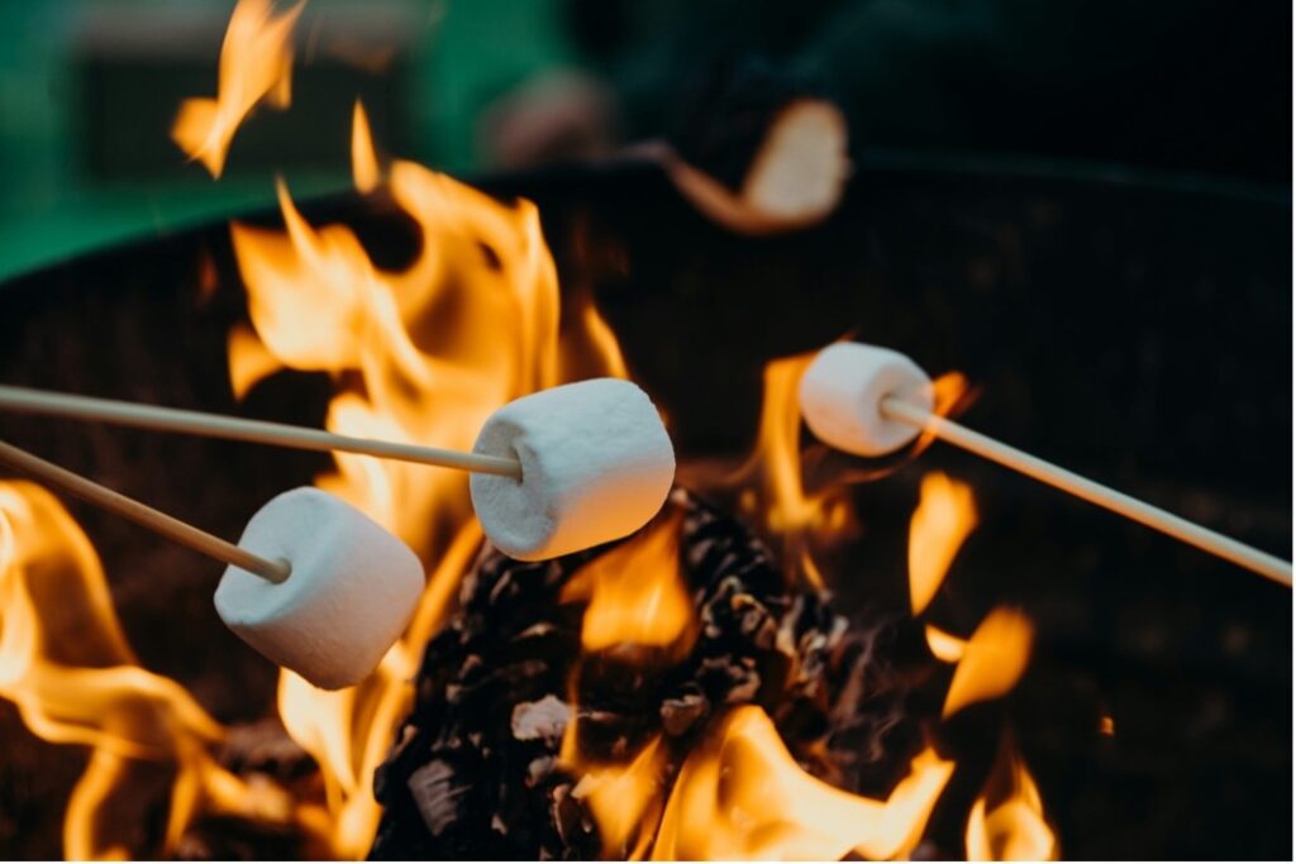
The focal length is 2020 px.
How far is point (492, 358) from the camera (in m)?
0.42
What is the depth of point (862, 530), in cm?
43.5
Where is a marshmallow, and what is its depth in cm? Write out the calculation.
Location: (323, 588)
Edge pixels: (248, 524), (390, 645)
Size in the image = √((390 − 248)² + (645 − 524)²) = 187 px
True size ≈ 2.8 cm
Distance from the camera = focal length × true size ÷ size in the image = 2020 × 2.8 ÷ 187 = 30.2 cm
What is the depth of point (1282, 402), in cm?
41.6
